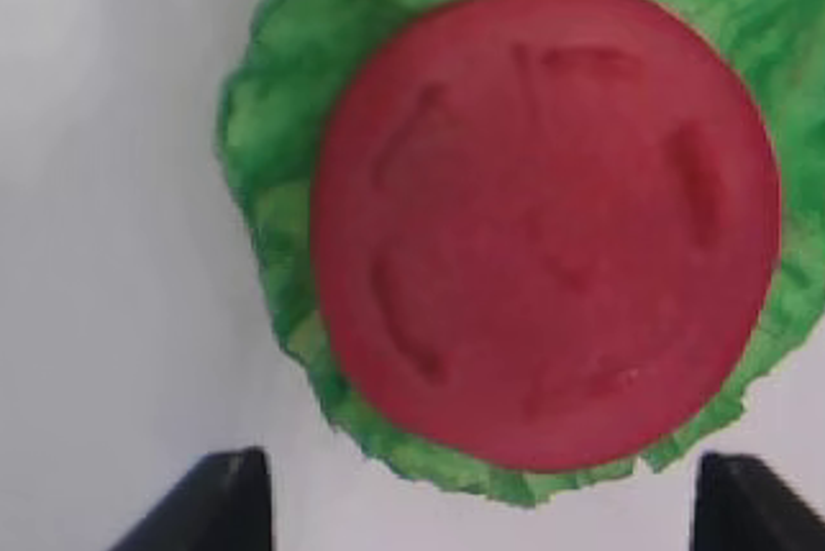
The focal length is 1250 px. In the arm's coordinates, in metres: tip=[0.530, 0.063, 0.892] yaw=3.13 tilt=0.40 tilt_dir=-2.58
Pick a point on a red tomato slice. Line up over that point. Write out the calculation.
Red tomato slice: at (544, 242)
Going straight down, the gripper lands at: (298, 308)
Error right in the image ≈ 0.037 m
Error up in the image ≈ 0.010 m
Image right, in the arm's axes = (cos(yaw), sin(yaw)) = (cos(3.13), sin(3.13)) = (-1.000, 0.012)
Image up, in the arm's axes = (-sin(yaw), cos(yaw)) = (-0.012, -1.000)
Move = error right * image right + error up * image up = 0.037 * (-1.000, 0.012) + 0.010 * (-0.012, -1.000) = (-0.037, -0.010) m
New position = tip + move = (0.530, 0.063) + (-0.037, -0.010) = (0.493, 0.053) m
Length of the move = sqrt((-0.037)^2 + (-0.010)^2) = 0.038 m
Lined up to begin with (within 0.02 m)? 0.038 >= 0.02, so no
